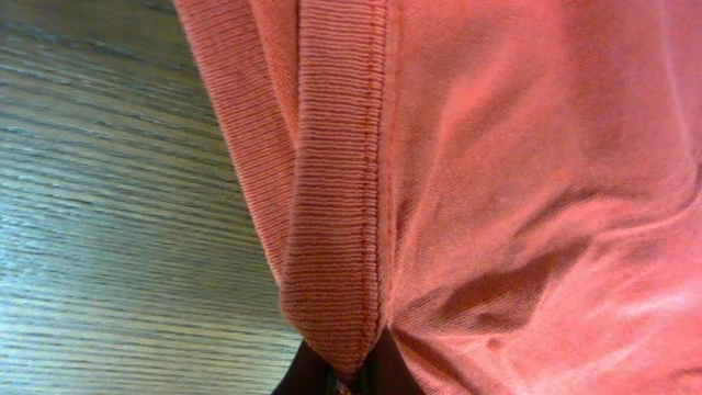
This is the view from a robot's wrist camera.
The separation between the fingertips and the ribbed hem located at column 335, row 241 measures 2.9 centimetres.
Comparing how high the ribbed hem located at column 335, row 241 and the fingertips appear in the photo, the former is higher.
